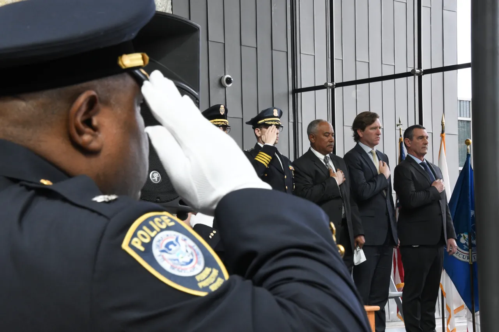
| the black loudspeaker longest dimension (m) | 0.68 |
